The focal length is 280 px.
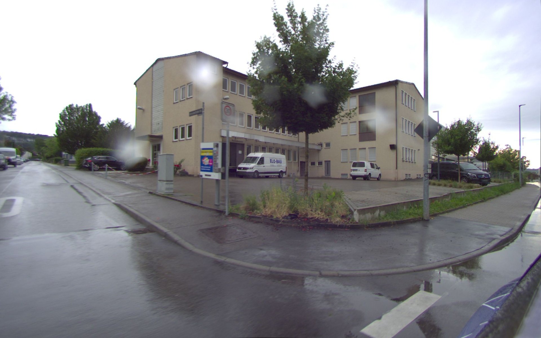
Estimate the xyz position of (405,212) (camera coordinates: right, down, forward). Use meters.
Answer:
(3.97, 1.29, 8.01)

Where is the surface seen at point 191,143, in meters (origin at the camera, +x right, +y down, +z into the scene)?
(-6.71, -1.90, 24.95)

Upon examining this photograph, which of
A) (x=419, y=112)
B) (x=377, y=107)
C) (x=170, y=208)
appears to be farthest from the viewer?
(x=419, y=112)

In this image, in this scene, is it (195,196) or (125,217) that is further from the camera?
(195,196)

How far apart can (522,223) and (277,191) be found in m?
7.47

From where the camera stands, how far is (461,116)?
2019 centimetres

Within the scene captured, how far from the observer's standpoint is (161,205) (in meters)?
8.24

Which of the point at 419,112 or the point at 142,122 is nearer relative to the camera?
the point at 142,122

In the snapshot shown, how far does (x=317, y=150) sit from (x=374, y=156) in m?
8.17

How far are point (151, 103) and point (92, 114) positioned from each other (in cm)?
3334

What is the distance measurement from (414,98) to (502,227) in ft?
110

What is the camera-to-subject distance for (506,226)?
308 inches

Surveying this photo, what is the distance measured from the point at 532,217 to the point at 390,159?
23730mm

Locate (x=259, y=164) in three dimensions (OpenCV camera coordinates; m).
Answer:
(-0.68, -0.11, 26.95)

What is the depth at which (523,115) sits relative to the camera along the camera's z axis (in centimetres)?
3483

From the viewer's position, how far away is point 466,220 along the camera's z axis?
8.21 m

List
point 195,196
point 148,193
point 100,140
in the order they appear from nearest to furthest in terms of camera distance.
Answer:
1. point 195,196
2. point 148,193
3. point 100,140

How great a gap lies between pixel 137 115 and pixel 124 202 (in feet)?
89.3

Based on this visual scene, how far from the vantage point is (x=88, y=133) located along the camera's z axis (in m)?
53.5

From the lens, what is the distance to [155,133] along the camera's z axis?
29.9 m

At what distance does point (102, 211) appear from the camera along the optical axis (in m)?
7.78

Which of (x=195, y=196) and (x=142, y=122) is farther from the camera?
(x=142, y=122)

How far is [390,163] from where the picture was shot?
33.1 meters
